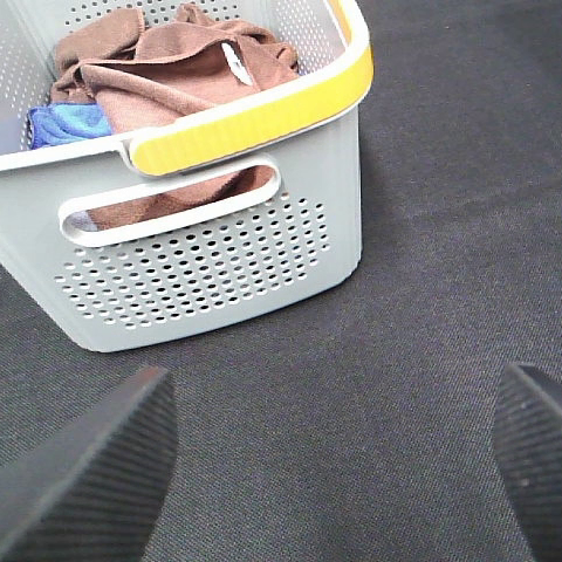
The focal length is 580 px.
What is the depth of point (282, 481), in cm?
35.4
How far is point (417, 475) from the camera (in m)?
0.349
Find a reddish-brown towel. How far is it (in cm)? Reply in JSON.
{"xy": [184, 63], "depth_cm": 50.8}
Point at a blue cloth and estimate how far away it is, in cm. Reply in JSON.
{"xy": [64, 122], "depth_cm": 48.2}
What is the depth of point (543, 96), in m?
0.576
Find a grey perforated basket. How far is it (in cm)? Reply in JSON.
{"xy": [206, 258], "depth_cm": 36.7}
